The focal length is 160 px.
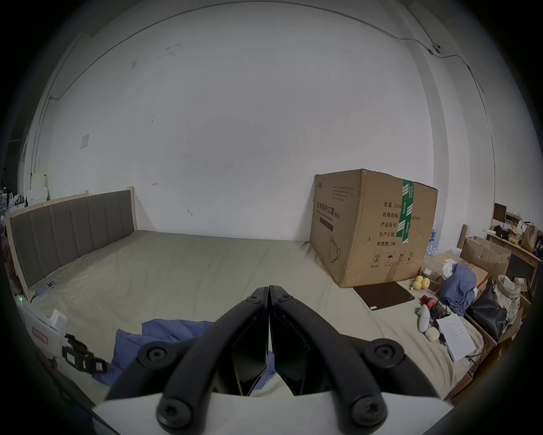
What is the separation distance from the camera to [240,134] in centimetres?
102.3

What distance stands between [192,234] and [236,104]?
41.05 inches

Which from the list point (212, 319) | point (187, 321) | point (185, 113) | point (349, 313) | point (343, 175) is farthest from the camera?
point (185, 113)

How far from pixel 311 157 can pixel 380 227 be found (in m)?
0.718

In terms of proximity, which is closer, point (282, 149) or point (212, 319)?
point (212, 319)

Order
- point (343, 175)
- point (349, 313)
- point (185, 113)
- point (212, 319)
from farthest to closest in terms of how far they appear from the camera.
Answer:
point (185, 113) > point (343, 175) > point (349, 313) > point (212, 319)

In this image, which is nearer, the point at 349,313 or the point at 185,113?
the point at 349,313

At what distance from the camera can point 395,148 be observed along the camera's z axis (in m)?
1.056

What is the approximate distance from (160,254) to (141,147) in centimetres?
95.9

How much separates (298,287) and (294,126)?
1.026m

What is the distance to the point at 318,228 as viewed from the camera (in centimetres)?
99.1

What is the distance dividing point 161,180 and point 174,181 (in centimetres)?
12.6

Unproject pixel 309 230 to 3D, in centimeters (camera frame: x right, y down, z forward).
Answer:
(28.9, 9.6, 119.0)

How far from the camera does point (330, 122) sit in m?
1.015

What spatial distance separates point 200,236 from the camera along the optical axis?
1103mm

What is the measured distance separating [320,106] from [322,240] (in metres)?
0.975

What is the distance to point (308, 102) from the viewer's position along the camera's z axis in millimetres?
980

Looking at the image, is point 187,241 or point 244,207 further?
point 244,207

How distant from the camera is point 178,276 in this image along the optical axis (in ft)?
1.952

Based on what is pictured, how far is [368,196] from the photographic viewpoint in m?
0.530

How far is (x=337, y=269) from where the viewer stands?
0.674 m

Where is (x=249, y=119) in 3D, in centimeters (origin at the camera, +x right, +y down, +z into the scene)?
(-15.5, -69.9, 100.1)

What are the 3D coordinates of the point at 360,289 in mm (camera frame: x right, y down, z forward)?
(385, 311, 584)
